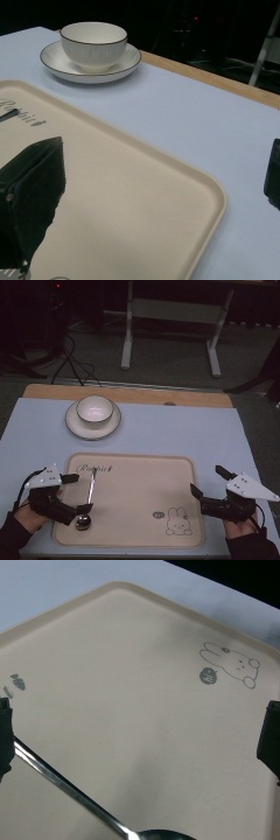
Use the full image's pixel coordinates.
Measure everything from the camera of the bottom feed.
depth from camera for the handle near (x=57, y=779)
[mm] 155 mm.
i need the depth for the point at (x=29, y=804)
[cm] 14.0 cm.
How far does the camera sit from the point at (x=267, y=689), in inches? 11.6 in.
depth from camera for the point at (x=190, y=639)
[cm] 32.9 cm.
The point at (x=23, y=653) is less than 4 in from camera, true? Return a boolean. False
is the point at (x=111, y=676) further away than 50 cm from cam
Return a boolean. False
